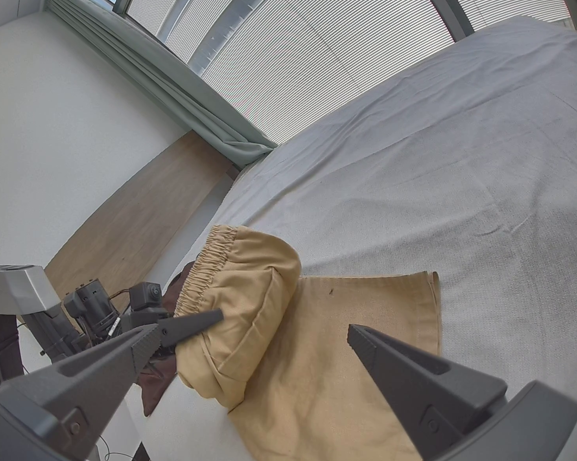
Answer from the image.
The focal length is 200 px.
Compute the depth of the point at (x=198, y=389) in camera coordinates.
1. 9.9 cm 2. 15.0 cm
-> 2.
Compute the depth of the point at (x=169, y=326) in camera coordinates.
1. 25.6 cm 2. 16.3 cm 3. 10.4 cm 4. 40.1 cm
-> 2.
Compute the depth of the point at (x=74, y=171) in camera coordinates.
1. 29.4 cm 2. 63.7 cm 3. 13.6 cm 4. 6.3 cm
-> 2.
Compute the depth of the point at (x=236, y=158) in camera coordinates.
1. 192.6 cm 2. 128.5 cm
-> 2.
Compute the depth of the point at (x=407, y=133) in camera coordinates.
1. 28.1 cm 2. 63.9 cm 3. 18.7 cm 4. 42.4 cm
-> 4.
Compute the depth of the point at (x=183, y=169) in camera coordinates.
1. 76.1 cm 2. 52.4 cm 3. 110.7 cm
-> 3.
